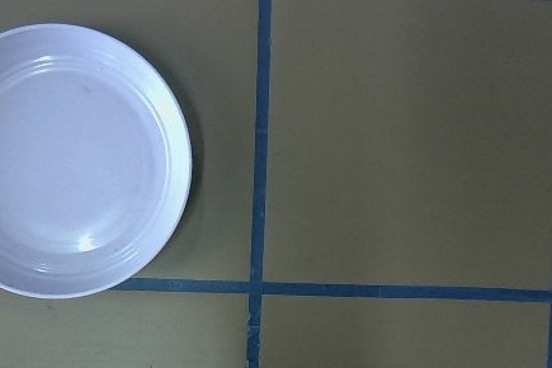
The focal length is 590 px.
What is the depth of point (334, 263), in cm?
46.2
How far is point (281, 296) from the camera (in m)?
0.46
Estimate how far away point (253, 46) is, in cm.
45.5
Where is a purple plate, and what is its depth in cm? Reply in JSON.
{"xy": [52, 159], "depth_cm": 45.0}
